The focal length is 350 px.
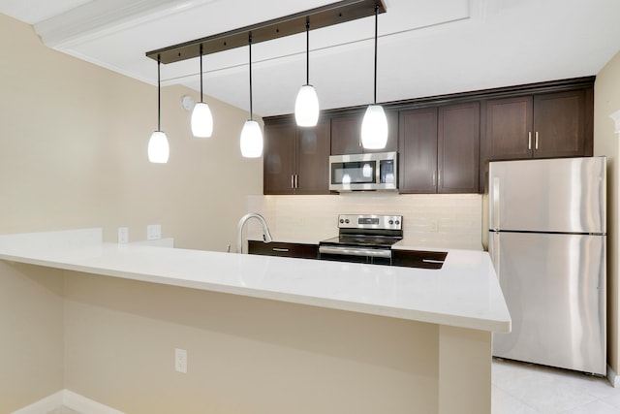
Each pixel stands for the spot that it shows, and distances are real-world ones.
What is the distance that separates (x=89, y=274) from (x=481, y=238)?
11.3 ft

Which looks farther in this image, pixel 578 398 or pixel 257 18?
pixel 578 398

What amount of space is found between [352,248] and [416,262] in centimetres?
61

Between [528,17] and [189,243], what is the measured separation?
2979 mm

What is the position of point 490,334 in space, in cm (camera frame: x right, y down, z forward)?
(55, 39, 107)

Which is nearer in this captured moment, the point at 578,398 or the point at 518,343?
the point at 578,398

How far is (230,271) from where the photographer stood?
153 centimetres

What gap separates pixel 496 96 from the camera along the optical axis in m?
3.25

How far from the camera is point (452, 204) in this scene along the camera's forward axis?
370 cm

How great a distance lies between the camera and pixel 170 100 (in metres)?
3.00

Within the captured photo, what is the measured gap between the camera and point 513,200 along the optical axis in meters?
2.88

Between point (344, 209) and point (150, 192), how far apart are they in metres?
2.20

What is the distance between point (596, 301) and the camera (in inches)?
104

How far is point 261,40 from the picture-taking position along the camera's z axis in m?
2.02

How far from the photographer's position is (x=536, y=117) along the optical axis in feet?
10.2

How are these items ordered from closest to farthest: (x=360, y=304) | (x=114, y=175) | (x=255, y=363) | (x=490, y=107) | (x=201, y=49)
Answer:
(x=360, y=304) → (x=255, y=363) → (x=201, y=49) → (x=114, y=175) → (x=490, y=107)

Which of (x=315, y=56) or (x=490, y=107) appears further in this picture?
(x=490, y=107)

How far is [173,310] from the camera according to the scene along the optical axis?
1.93 m

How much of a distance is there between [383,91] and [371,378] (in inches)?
103

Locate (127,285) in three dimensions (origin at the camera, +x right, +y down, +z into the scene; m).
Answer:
(-1.09, 0.47, 2.08)

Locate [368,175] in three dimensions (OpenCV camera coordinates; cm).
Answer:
(63, -33, 375)

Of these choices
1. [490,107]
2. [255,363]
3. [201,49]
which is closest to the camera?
[255,363]

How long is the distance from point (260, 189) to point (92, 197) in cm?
208
